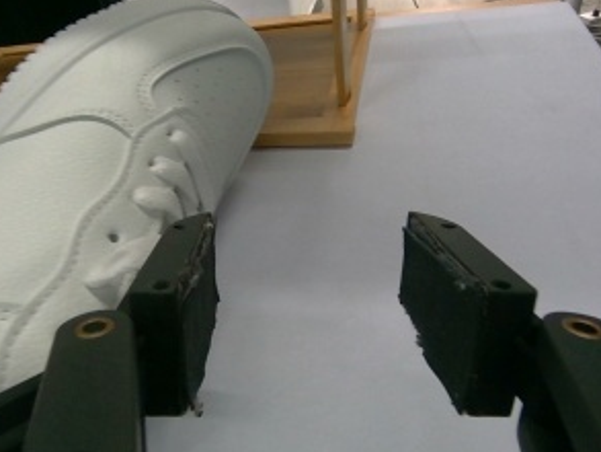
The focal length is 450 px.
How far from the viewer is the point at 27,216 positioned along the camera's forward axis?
12.3cm

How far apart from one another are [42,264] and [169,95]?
0.081 metres

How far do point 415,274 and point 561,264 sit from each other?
136 mm

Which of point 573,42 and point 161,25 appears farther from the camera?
point 573,42

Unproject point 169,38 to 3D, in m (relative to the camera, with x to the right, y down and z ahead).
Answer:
(-0.053, -0.076, 0.176)

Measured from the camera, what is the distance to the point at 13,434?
6.0 centimetres

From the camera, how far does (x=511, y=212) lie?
0.223m

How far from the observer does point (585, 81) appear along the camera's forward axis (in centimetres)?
30.0

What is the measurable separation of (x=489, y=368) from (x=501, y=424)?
9.7 cm

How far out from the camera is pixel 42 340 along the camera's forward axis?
10.6cm

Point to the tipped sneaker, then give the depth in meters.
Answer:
(44,200), 0.127 meters

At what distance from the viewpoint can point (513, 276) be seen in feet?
0.245

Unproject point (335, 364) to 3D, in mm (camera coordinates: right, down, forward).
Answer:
(13, 54, 175)

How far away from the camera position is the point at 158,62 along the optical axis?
0.168 m

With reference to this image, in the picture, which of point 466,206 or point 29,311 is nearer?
point 29,311

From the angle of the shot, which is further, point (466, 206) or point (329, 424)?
point (466, 206)

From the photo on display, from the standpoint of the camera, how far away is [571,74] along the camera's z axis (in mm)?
308

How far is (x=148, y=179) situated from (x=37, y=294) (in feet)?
0.174
